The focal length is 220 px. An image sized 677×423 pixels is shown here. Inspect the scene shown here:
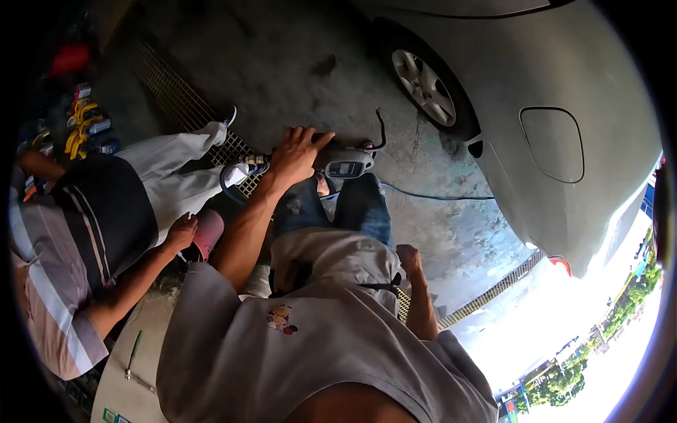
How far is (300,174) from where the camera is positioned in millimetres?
425

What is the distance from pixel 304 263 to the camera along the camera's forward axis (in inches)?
18.13

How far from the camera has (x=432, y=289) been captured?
1871 mm

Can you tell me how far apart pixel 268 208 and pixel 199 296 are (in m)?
0.21

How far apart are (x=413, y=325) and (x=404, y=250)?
0.25 metres

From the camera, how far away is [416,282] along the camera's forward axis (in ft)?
1.83

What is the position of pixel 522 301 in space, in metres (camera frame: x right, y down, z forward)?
(2.477, 1.144, 1.971)

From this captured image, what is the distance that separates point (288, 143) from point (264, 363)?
1.283 feet

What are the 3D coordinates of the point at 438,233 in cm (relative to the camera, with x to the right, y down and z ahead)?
(72.1, 11.9, 147.1)

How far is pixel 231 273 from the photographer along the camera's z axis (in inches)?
12.86

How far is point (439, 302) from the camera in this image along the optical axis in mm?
1995

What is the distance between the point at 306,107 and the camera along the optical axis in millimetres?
1079

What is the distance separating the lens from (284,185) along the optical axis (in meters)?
0.40

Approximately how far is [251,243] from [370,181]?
505 mm

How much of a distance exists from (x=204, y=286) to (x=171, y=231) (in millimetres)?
374

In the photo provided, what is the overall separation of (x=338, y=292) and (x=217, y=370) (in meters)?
0.27

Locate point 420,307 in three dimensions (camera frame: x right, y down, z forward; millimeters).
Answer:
(203, 227, 481)

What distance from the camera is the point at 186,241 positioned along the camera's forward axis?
1.661 feet
